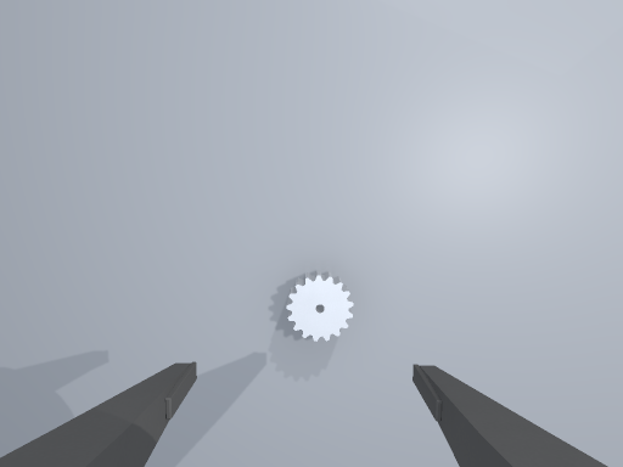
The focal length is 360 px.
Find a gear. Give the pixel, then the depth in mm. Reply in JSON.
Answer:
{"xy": [314, 296], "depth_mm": 232}

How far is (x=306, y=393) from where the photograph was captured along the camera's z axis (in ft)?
0.85

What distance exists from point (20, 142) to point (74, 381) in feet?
0.56

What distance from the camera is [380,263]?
253 millimetres

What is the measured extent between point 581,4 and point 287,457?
375mm

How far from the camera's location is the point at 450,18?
24.3 centimetres

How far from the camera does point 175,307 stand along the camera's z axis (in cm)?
25.4

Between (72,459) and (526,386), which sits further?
(526,386)

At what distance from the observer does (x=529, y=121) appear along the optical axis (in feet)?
0.81

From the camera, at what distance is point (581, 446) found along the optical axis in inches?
10.30

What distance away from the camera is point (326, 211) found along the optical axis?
25.0 centimetres

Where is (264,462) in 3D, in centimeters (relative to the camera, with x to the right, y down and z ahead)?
(-3.4, 16.6, 26.1)

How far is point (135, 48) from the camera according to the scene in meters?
0.24

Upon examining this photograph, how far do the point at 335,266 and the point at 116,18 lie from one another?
22.4 centimetres

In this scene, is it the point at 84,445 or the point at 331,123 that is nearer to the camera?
the point at 84,445

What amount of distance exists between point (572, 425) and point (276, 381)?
0.22 meters

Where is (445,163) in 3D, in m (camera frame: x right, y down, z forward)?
(0.093, -0.048, 0.249)

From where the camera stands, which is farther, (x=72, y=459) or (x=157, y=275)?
(x=157, y=275)
